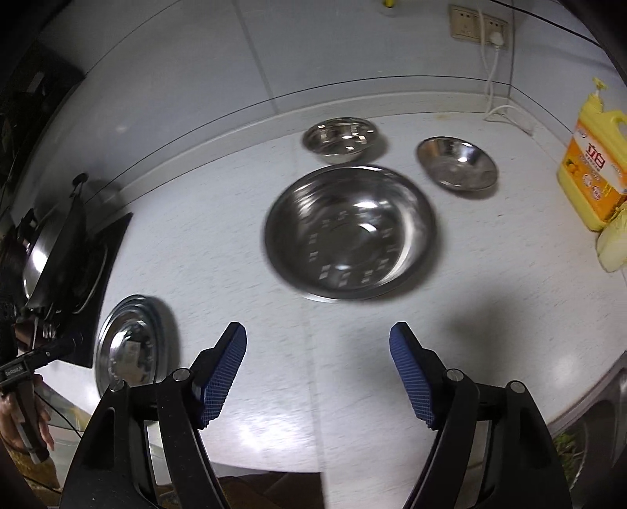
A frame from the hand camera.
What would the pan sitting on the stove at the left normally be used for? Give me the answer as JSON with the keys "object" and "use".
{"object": "pan", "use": "cooking food"}
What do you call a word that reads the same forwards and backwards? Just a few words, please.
A palindrome
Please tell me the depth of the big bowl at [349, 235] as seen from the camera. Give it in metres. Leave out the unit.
0.279
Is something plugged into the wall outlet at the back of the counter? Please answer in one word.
Yes
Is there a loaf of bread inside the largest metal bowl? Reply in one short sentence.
No, the largest metal bowl is empty.
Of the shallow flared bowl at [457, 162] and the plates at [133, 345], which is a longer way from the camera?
shallow flared bowl
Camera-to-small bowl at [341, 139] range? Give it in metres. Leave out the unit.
0.367
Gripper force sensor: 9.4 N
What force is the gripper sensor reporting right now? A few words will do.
9.4 N
